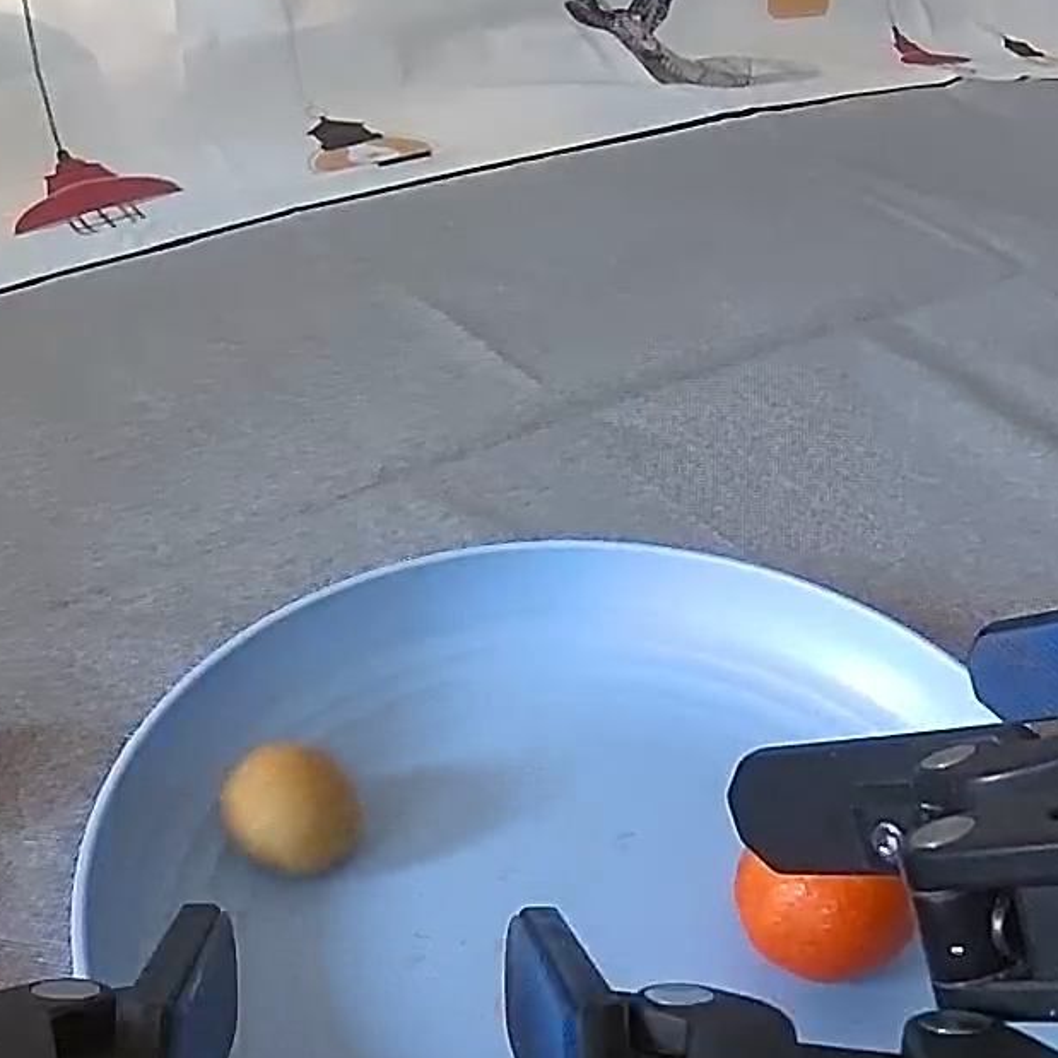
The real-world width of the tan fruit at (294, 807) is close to three centimetres.
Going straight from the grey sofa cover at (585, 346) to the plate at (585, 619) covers seventeen centimetres.
